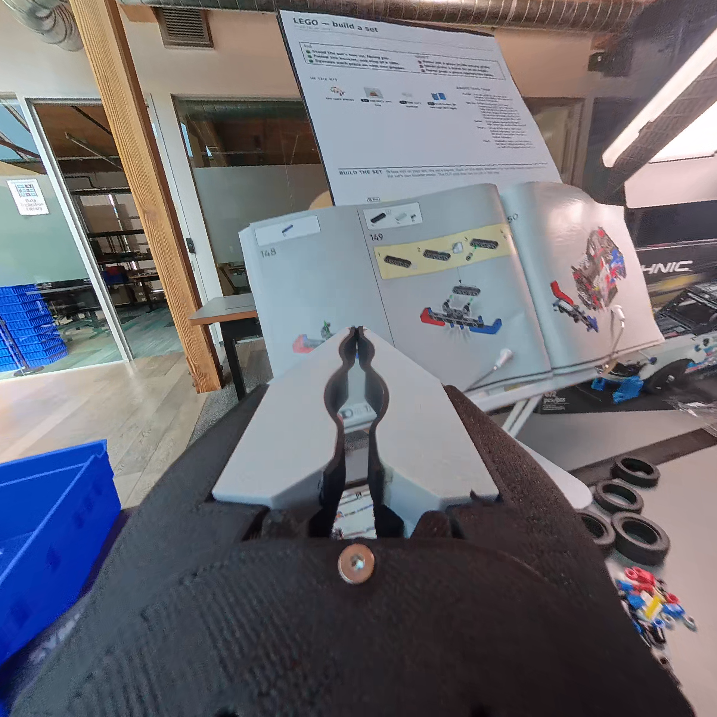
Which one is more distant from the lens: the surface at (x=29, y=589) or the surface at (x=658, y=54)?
surface at (x=658, y=54)

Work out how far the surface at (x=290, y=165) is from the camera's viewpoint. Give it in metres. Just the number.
3.27

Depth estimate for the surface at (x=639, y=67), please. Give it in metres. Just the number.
3.11

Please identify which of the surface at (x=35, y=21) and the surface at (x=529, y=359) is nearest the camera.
surface at (x=529, y=359)

